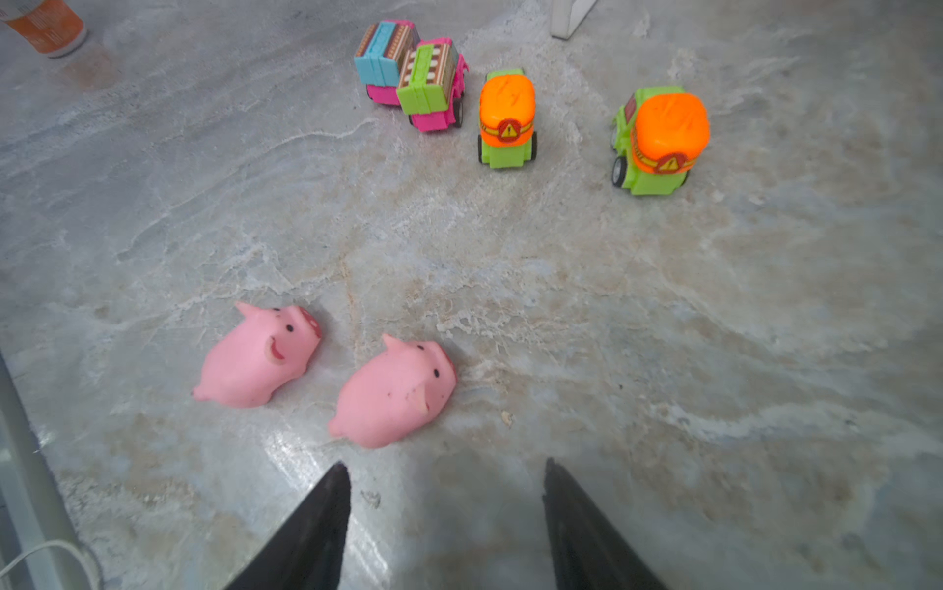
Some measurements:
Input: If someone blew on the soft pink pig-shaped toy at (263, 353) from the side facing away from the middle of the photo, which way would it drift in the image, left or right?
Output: Right
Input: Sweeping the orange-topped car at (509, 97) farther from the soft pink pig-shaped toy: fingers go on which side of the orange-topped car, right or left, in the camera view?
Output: Left
